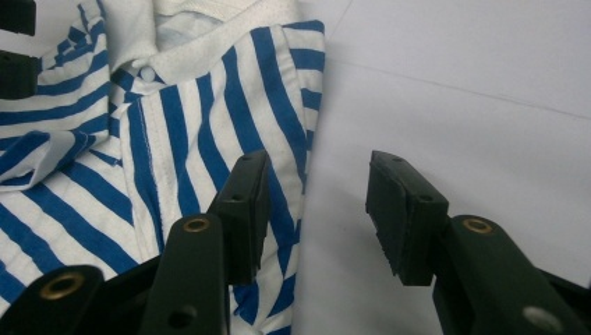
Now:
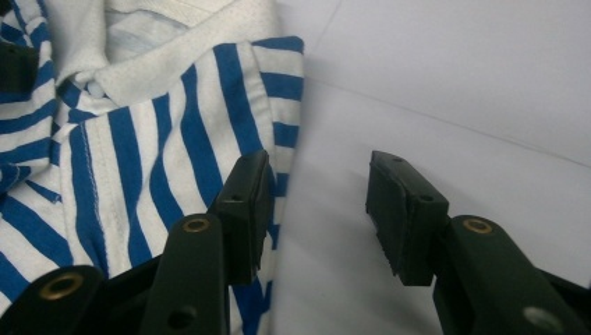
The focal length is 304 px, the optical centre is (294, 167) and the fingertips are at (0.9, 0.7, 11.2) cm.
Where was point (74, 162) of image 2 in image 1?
[132, 131]
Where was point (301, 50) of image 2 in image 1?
[323, 32]
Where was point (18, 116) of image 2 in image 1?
[76, 100]
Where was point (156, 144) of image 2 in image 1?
[200, 114]
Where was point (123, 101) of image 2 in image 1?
[172, 80]
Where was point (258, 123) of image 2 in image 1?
[288, 90]
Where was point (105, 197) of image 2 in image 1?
[157, 157]
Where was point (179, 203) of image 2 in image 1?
[224, 158]
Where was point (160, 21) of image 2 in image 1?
[200, 19]
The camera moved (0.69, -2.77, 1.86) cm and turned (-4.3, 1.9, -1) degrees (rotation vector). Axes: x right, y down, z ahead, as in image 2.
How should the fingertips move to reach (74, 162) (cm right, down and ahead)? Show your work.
Same point in image 1: (132, 131)
Lens distortion: small
Corrected for the turn = (132, 131) rotated by (4.3, -1.9, 1) degrees = (118, 104)
Disparity in y = 104 - 162 = -58 px
Pixels from centre = 104 - 167 = -63 px
Depth = (focal length * move down - pixels from centre * move ahead) / disparity = (304 * (-2.77) - (-63) * 1.86) / (-58) = (-842.08 - (-117.18)) / (-58) = -724.9 / (-58) = 12.5 cm
Right of the camera ≈ -9.2 cm
Down from the camera ≈ -0.2 cm
From the fingertips = (right, down, depth) - fingertips = (-9.2, -0.2, 12.5) - (0.9, 0.7, 11.2) = (-10.1, -0.9, 1.3) cm
Between the fingers? no
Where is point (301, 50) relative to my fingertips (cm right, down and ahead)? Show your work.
Same point in image 1: (323, 32)
Lens distortion: small
Corrected for the turn = (323, 32) rotated by (4.3, -1.9, 1) degrees = (316, 5)
Disparity in y = 5 - 50 = -45 px
Pixels from centre = 5 - 167 = -162 px
Depth = (focal length * move down - pixels from centre * move ahead) / disparity = (304 * (-2.77) - (-162) * 1.86) / (-45) = (-842.08 - (-301.32)) / (-45) = -540.76 / (-45) = 12.0 cm
Right of the camera = (x - centre x) * depth / focal length = (301 - 294) * 12.0 / 304 = 0.3 cm
Down from the camera = (y - centre y) * depth / focal length = (50 - 167) * 12.0 / 304 = -4.6 cm
From the fingertips = (right, down, depth) - fingertips = (0.3, -4.6, 12.0) - (0.9, 0.7, 11.2) = (-0.6, -5.3, 0.8) cm
Between the fingers? no
